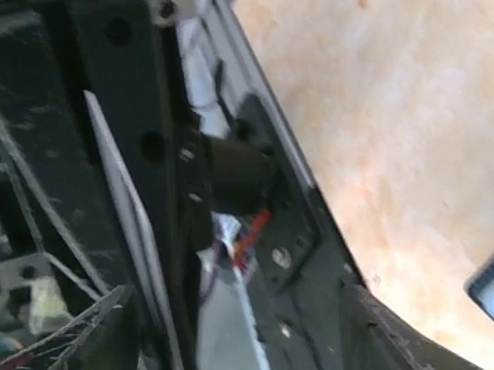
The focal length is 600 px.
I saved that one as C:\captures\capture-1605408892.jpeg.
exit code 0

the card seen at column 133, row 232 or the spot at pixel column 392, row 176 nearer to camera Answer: The card seen at column 133, row 232.
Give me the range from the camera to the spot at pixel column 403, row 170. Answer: Approx. 0.364 m.
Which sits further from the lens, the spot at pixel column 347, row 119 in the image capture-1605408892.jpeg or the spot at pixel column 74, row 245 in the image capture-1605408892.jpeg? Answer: The spot at pixel column 347, row 119 in the image capture-1605408892.jpeg.
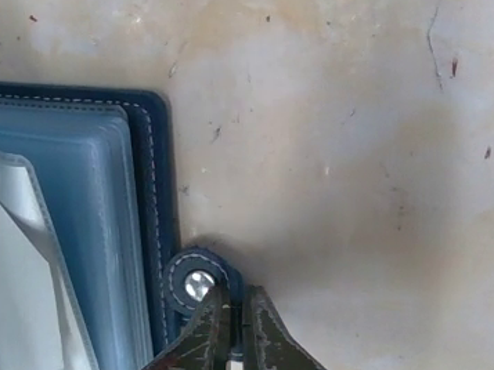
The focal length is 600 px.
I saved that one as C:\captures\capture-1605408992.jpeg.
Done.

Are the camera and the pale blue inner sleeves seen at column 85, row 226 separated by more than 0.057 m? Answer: Yes.
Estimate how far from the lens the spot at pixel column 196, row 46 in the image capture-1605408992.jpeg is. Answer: Approx. 0.135 m.
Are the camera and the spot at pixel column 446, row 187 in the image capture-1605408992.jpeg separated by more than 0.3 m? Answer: No.
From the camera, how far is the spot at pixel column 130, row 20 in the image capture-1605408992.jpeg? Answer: Approx. 0.138 m.
